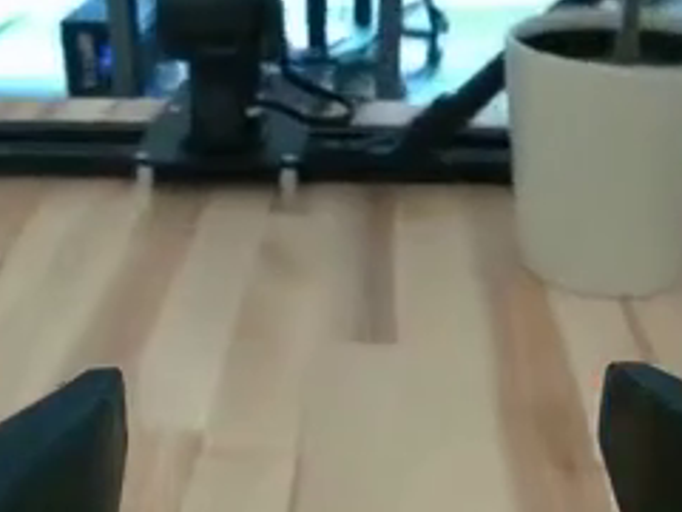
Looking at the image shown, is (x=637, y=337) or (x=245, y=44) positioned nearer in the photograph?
(x=637, y=337)

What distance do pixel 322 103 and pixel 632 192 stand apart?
0.314 m

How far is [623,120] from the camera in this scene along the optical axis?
18.95 inches

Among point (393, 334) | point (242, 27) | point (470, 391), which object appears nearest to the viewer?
point (470, 391)

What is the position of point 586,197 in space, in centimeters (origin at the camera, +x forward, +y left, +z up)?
(51.2, -13.3, 3.2)

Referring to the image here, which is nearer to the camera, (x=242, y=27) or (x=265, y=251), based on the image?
(x=265, y=251)

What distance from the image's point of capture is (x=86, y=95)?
2.653 m

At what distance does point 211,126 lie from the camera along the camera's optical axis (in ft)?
2.234

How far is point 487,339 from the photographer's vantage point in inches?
19.75

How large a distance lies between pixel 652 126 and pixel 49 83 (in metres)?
3.136

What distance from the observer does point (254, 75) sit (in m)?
0.677

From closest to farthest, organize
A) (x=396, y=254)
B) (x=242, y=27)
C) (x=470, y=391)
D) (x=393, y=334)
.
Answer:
(x=470, y=391) → (x=393, y=334) → (x=396, y=254) → (x=242, y=27)

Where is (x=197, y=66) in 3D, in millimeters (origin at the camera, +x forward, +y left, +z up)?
(665, 106, 138)

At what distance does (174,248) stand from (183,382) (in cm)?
14.9

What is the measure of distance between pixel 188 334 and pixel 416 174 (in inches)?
9.94

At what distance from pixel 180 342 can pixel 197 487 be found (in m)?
0.117

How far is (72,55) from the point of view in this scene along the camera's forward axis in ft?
8.666

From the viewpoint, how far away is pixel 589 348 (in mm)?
495

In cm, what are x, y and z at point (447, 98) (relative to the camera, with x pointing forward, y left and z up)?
(67.4, -7.6, 11.4)

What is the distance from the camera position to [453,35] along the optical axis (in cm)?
364.2

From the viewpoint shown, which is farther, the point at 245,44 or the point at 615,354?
the point at 245,44

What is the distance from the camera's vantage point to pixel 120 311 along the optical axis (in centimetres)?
52.0

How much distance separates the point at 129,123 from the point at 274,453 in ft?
1.356
